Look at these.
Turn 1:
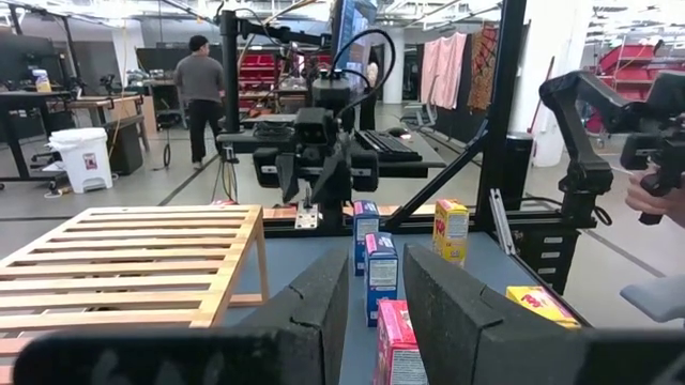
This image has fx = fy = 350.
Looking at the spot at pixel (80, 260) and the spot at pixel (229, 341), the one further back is the spot at pixel (80, 260).
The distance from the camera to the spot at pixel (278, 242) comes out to 0.763 m.
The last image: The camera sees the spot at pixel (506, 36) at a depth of 0.676 m.
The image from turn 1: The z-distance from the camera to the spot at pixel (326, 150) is 0.504 m.
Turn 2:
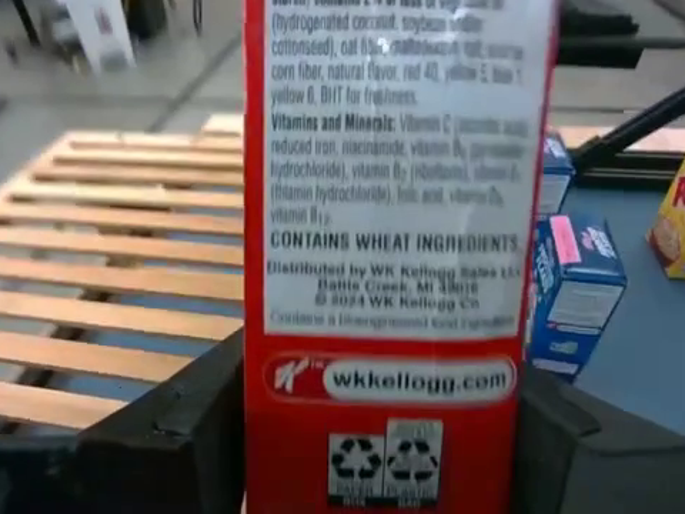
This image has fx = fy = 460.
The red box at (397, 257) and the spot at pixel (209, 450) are 0.038 m apart.
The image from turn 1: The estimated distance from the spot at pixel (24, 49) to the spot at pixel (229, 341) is 4.314 m.
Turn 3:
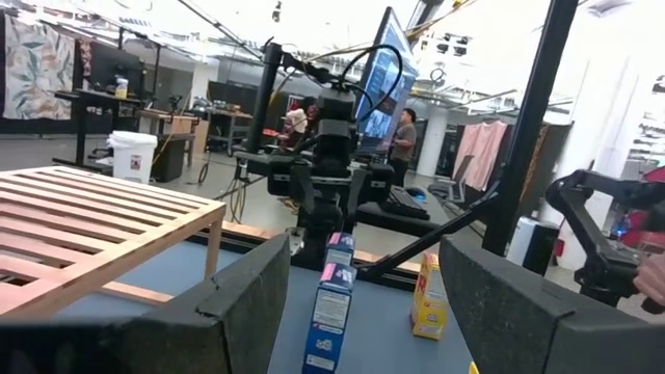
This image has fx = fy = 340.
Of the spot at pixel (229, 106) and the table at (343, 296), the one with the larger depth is the spot at pixel (229, 106).
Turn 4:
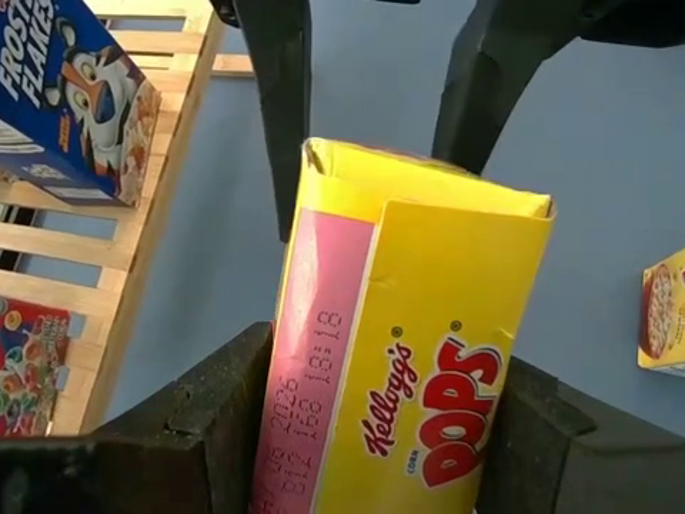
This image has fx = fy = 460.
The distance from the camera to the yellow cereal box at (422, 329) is 0.071 m.
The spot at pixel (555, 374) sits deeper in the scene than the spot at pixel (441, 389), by 0.280 m.
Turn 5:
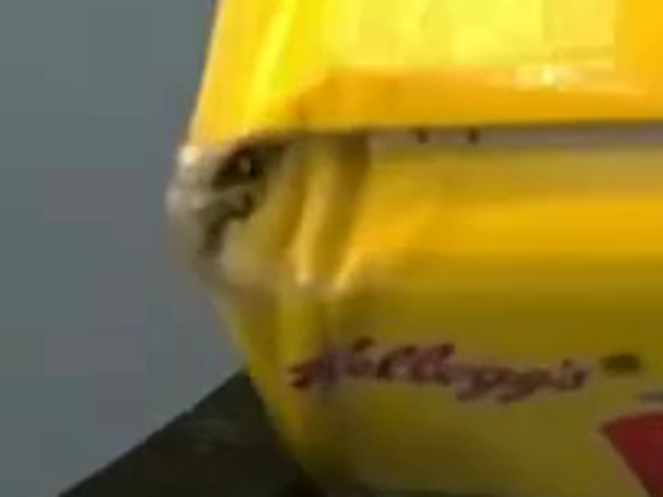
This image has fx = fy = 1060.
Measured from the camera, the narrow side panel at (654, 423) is 0.058 m away.
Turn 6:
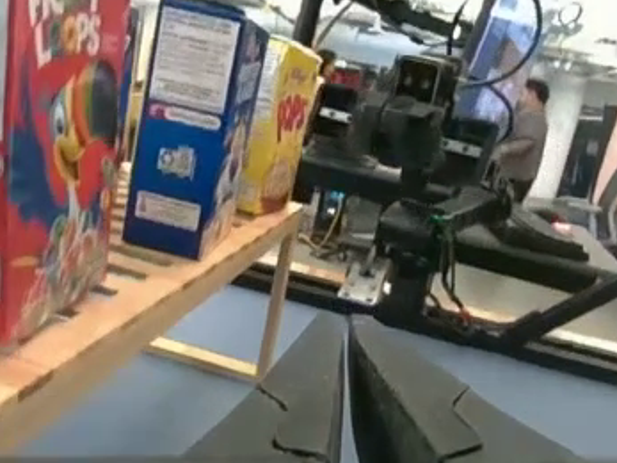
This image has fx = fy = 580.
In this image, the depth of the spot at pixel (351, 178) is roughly 1.150 m.
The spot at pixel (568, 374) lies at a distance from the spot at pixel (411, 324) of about 0.194 m.
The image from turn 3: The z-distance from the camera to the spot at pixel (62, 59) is 4.832 m.
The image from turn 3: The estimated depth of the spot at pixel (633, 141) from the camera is 3.448 m.
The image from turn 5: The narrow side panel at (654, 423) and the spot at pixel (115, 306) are 0.142 m apart.
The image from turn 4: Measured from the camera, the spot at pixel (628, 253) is 0.370 m away.
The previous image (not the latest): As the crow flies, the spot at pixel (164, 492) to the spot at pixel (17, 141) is 0.152 m.
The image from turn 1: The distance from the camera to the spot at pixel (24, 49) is 3.029 m.
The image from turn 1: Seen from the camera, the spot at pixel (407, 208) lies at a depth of 0.790 m.
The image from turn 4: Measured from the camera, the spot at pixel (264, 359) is 0.091 m away.
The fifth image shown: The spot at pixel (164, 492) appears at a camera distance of 0.067 m.
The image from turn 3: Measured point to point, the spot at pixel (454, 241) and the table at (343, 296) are 0.311 m apart.
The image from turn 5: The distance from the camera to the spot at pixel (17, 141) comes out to 0.206 m.
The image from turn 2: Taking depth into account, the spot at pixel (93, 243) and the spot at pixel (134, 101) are 2.945 m apart.
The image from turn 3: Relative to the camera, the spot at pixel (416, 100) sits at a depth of 4.915 m.
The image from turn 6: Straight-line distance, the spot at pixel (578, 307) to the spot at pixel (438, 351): 0.178 m.
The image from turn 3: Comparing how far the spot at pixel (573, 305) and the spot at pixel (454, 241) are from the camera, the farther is the spot at pixel (454, 241).
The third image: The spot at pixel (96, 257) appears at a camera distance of 0.255 m.
